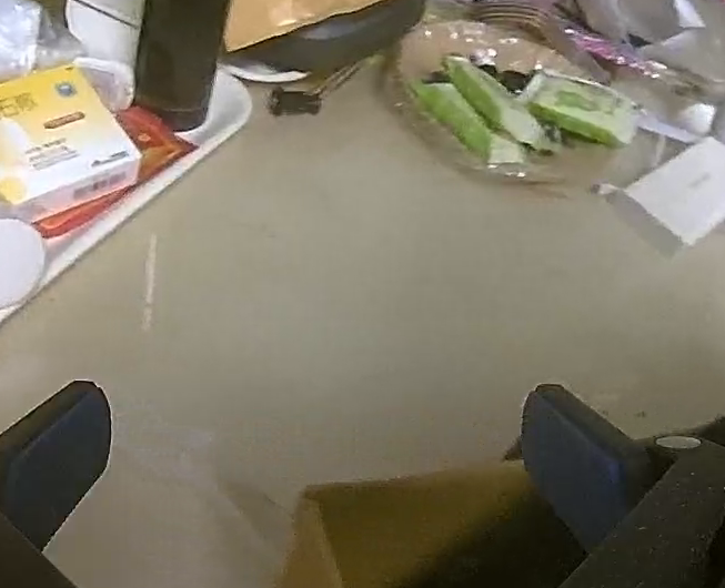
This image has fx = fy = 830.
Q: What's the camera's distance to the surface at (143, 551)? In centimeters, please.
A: 38.1 centimeters.
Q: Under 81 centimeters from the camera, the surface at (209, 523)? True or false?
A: True.
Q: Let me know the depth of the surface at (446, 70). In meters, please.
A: 0.742 meters.
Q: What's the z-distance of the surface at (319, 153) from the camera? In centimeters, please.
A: 64.8 centimeters.
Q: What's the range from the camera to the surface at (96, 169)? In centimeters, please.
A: 50.8 centimeters.
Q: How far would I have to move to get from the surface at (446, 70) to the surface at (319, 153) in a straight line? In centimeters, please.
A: 17.5 centimeters.
